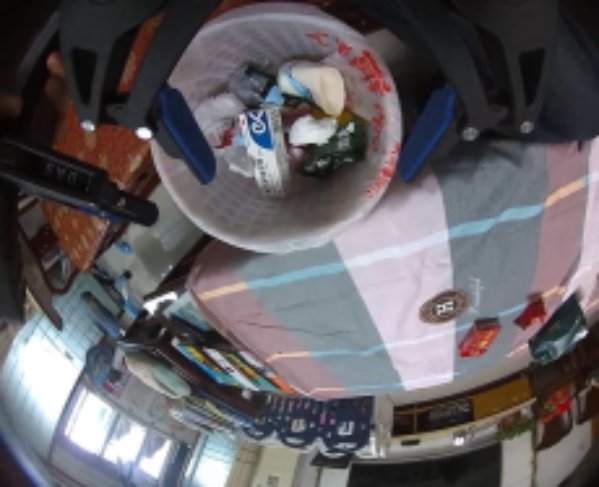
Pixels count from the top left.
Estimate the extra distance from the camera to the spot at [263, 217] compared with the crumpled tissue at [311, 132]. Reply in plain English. About 51 millimetres further away.
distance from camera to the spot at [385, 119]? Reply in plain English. Its depth is about 172 millimetres.
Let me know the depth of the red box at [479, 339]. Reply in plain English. It's about 298 millimetres away.
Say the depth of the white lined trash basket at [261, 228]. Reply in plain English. About 290 millimetres.
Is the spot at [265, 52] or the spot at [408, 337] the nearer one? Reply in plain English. It's the spot at [265, 52].
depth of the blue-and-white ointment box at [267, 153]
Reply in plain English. 285 millimetres from the camera.
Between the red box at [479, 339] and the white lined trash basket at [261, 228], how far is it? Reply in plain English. Best guess: 407 millimetres.
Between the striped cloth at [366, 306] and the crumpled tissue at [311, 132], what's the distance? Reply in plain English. About 247 millimetres.
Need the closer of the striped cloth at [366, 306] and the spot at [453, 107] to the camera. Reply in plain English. It's the spot at [453, 107].
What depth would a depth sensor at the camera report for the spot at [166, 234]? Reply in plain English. The camera is 977 millimetres from the spot at [166, 234].
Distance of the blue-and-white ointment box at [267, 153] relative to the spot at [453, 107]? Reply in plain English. Close to 263 millimetres.
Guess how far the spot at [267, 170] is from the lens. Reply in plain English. Approximately 305 millimetres.
